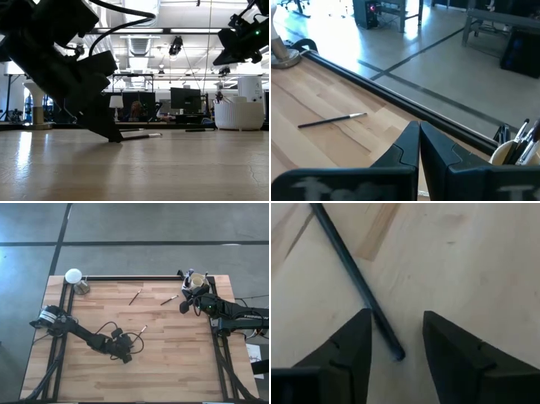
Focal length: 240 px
The up/down move of the end effector in its own frame that lines it up with the thin dark-handled brush located at (333, 231) is 35 millimetres up.
Measured sideways from the fingers, the position of the thin dark-handled brush located at (333, 231) is 34 millimetres to the left.
